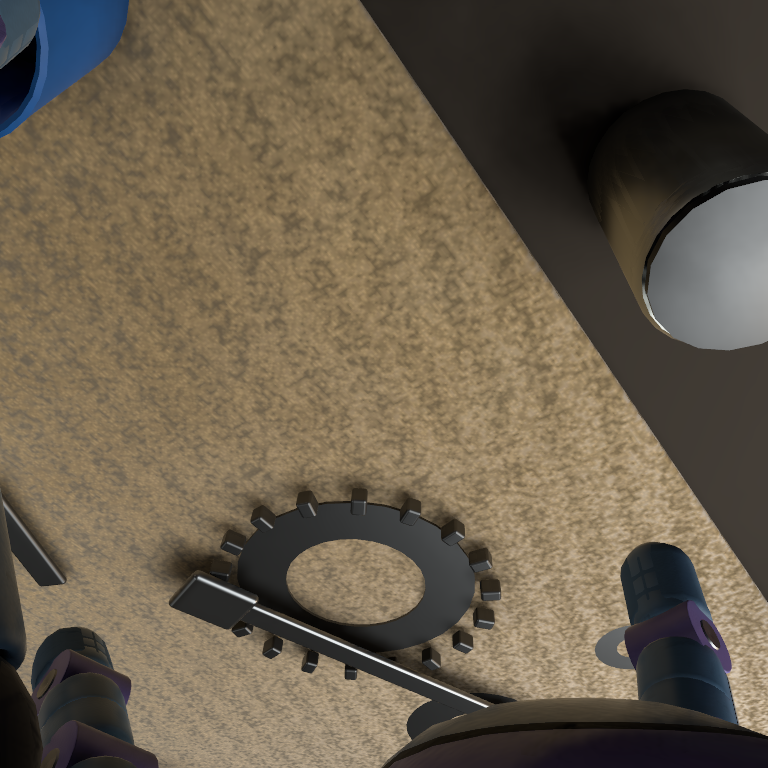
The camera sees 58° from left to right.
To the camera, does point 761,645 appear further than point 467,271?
Yes

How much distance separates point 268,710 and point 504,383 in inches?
15.87

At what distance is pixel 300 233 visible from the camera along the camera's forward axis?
33.7 cm

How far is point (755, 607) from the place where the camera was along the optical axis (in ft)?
1.625

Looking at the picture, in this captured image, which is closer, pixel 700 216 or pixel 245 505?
pixel 700 216

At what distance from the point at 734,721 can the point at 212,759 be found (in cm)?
63.6

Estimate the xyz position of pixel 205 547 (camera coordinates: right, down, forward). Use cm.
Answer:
(-12.4, 11.3, 48.2)

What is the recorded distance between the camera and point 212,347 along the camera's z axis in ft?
1.247

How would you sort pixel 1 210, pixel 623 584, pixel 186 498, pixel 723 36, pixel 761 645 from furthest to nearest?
pixel 761 645 → pixel 186 498 → pixel 1 210 → pixel 723 36 → pixel 623 584

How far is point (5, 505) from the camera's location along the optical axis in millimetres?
452

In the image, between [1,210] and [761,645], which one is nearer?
[1,210]

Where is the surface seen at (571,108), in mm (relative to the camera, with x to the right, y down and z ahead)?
(82, -120, 304)

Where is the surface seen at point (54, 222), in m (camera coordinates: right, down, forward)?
(-0.161, -0.079, 0.339)

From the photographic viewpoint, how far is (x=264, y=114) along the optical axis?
30.4cm

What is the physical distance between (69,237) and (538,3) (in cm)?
24.1

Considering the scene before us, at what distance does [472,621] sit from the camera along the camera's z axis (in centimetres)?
52.0

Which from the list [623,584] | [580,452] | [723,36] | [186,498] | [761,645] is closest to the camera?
[623,584]

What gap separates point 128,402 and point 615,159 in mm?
291

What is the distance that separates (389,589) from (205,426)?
18.6 centimetres

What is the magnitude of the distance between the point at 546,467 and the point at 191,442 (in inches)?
8.52

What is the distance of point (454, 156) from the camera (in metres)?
0.311

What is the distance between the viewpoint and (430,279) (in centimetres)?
34.9

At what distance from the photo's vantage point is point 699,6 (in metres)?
0.279
